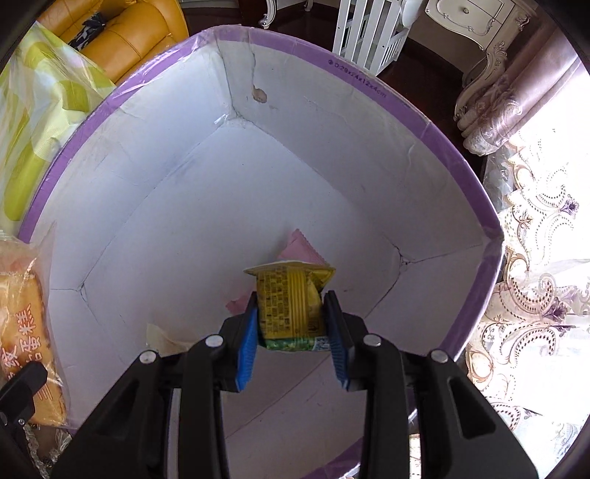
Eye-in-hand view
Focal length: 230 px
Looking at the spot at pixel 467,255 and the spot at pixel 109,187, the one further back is the spot at pixel 109,187.
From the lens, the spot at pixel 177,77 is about 0.123 m away.
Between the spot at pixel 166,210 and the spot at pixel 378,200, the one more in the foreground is the spot at pixel 378,200.
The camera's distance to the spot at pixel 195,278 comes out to 0.186 m.
